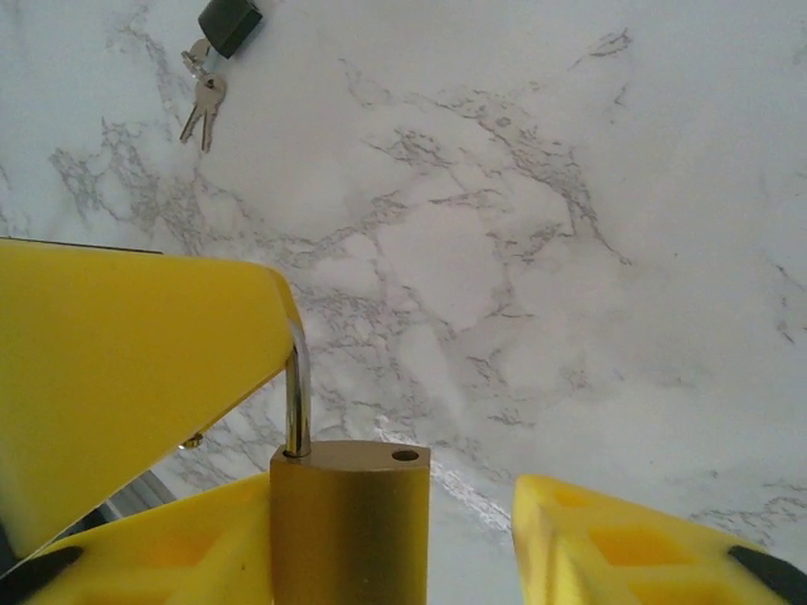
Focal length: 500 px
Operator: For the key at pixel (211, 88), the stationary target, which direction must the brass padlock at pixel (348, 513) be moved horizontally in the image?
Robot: Left
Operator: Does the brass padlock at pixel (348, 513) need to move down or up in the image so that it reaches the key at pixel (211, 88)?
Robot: Up
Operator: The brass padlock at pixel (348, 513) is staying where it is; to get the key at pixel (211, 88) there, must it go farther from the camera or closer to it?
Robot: Closer
